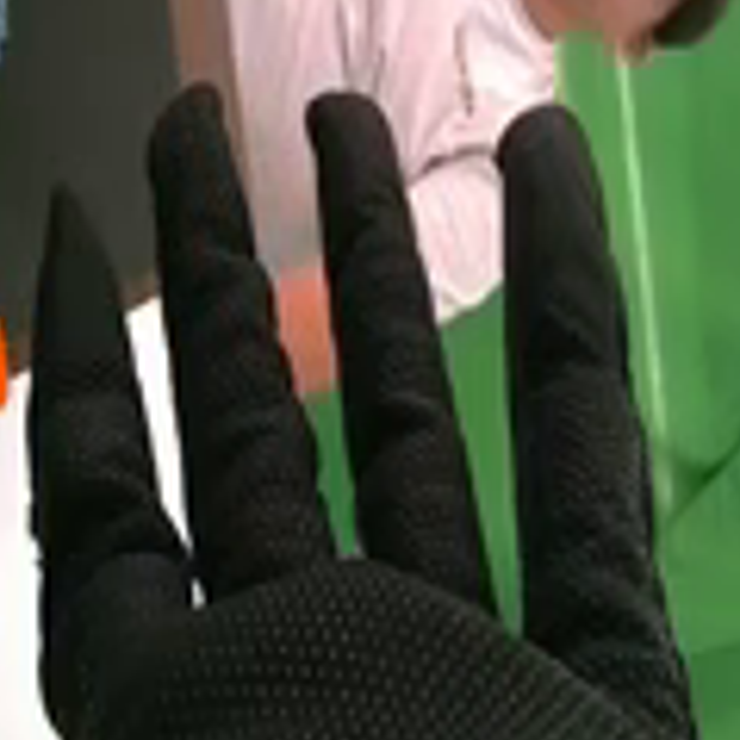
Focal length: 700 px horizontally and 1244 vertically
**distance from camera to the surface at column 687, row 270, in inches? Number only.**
62.7

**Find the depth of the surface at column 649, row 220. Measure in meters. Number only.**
1.591

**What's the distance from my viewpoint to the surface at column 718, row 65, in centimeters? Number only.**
157.0

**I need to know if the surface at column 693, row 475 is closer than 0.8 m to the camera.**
No

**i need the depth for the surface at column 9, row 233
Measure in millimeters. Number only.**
237

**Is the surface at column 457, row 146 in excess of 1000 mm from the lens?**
No

